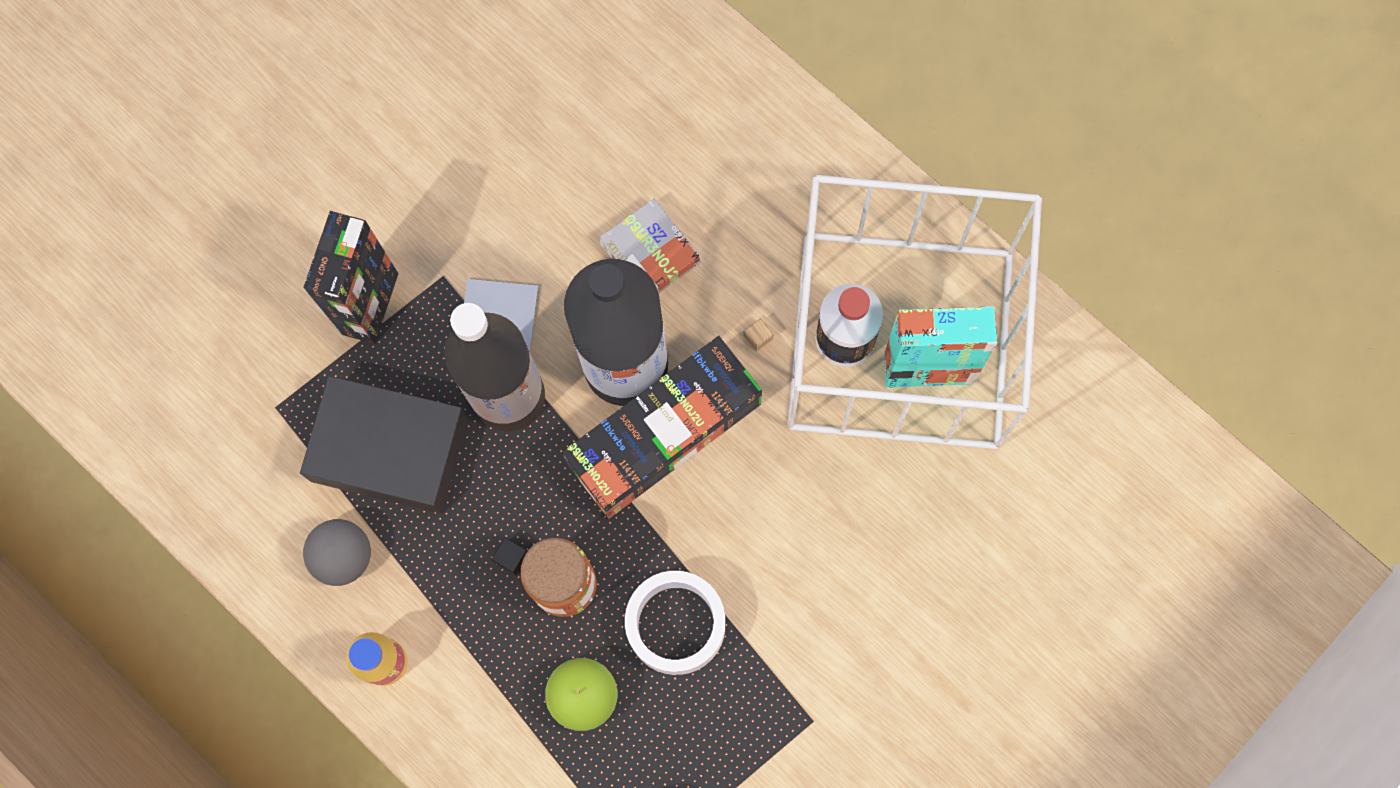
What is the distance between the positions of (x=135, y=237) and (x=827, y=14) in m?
1.114

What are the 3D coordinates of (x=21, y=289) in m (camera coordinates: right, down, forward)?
(-0.714, -0.110, 1.910)

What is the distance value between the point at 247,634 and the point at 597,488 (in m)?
0.857

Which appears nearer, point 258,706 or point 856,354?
point 856,354

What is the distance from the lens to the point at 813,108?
1.941 meters

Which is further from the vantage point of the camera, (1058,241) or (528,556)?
(1058,241)

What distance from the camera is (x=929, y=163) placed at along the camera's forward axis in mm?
2565

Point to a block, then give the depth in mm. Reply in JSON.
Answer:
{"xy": [758, 334], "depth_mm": 1864}

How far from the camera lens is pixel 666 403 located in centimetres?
179.8

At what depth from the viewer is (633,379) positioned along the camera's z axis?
1764mm

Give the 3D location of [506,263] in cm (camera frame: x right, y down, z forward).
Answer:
(-20.3, -13.7, 190.8)

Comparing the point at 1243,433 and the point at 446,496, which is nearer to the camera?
the point at 446,496

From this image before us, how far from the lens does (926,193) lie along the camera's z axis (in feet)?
5.690

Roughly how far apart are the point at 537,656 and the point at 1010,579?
481 millimetres

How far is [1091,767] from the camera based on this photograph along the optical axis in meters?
1.785

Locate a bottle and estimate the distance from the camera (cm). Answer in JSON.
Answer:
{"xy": [376, 659], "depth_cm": 171.9}

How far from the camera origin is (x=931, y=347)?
171.1cm

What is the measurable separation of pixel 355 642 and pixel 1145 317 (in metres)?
1.276

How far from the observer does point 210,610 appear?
244.1 centimetres
